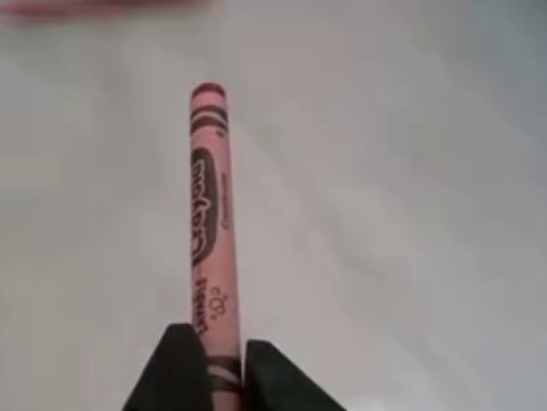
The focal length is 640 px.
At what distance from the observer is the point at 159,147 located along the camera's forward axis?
0.821ft

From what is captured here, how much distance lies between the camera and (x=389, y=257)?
0.23 m

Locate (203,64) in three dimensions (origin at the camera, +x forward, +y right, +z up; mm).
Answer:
(271, -30, 58)

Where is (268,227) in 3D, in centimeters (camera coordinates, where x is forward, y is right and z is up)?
(23.3, -0.3, -0.8)

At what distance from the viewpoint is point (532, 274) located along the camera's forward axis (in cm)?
22.0

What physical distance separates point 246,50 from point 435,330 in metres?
0.14

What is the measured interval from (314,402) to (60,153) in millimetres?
196

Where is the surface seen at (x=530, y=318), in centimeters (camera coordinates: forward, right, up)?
(20.9, 7.7, -3.5)

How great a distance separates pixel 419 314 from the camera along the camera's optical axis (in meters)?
0.21

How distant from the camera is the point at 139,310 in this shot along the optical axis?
21.0 centimetres

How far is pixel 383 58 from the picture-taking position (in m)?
0.28

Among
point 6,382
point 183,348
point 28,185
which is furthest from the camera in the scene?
point 28,185

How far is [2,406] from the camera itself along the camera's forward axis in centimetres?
18.7

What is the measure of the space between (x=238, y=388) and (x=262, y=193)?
0.16m

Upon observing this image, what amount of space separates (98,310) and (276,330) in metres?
0.06

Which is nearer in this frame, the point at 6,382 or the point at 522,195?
the point at 6,382

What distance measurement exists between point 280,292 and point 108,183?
0.08 meters

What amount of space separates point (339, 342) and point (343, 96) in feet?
0.35

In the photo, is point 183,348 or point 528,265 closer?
point 183,348

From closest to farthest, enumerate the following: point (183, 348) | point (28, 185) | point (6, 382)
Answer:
1. point (183, 348)
2. point (6, 382)
3. point (28, 185)

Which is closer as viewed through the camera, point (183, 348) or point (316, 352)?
point (183, 348)

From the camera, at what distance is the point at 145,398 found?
0.08 metres

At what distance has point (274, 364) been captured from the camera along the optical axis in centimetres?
9.2
